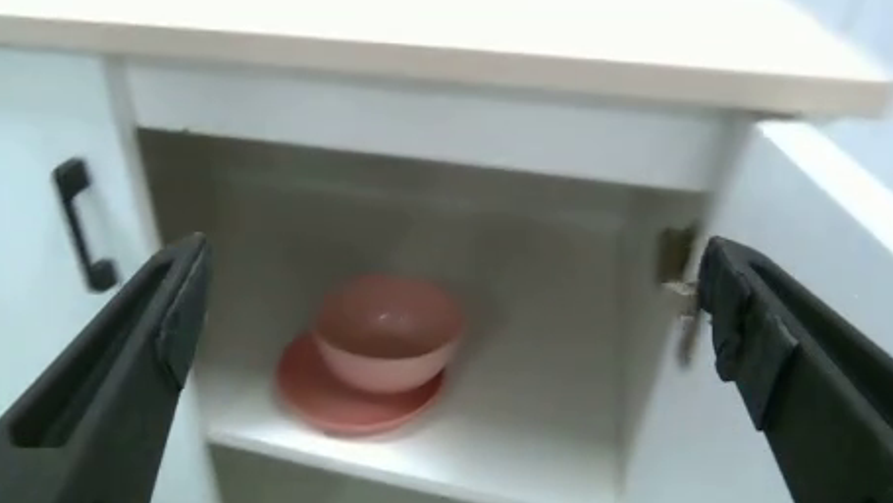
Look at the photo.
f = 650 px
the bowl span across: 13.2 cm
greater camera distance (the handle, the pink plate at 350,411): the pink plate
